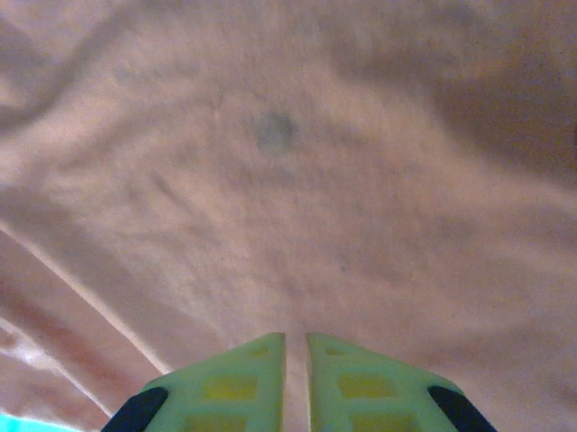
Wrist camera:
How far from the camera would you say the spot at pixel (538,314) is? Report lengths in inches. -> about 6 inches
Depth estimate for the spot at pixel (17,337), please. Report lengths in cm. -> about 27 centimeters
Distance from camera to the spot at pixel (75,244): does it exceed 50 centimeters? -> nope
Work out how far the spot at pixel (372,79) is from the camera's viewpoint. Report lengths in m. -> about 0.15 meters
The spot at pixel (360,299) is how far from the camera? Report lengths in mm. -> about 174 millimeters
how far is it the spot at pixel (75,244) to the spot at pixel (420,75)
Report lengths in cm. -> about 22 centimeters
